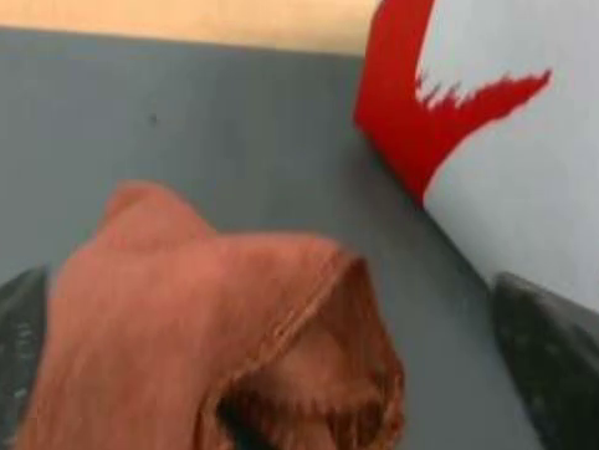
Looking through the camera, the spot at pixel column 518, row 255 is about 238 millimeters away.
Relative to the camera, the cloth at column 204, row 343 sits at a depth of 140 millimeters.
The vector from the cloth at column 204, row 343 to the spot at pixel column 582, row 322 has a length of 76 millimeters.
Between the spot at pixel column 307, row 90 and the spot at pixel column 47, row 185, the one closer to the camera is the spot at pixel column 47, row 185.
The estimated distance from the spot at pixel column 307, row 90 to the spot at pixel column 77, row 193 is 164 millimeters.
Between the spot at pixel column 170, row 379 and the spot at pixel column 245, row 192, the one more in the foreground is the spot at pixel column 170, row 379.
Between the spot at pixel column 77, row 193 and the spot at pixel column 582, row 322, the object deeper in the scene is the spot at pixel column 77, row 193.
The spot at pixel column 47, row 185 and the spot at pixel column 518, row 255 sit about 213 millimeters from each other.
